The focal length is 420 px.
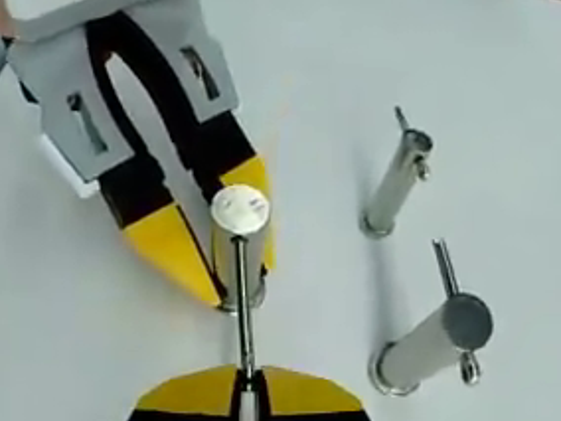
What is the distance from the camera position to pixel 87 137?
0.143 m

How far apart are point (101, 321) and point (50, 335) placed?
1.00 inches

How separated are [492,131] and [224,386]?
25.9 cm

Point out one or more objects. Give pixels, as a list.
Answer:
- thin wire cotter pin [241,301]

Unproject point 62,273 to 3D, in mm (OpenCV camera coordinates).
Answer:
(-102, 32, 178)

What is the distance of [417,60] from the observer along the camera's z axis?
12.23 inches

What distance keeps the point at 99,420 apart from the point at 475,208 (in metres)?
0.222

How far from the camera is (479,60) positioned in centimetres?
32.7

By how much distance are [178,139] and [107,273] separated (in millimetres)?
71

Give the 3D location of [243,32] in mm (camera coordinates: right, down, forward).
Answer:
(-26, -138, 304)

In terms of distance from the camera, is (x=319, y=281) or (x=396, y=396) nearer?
(x=396, y=396)

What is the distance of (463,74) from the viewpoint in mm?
309

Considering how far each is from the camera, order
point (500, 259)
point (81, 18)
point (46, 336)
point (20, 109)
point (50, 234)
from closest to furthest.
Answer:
1. point (81, 18)
2. point (46, 336)
3. point (50, 234)
4. point (500, 259)
5. point (20, 109)

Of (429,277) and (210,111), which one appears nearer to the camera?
(210,111)

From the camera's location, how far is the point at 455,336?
0.116 meters

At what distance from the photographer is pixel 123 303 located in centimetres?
17.5

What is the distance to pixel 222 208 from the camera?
0.131 m

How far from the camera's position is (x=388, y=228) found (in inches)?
8.04
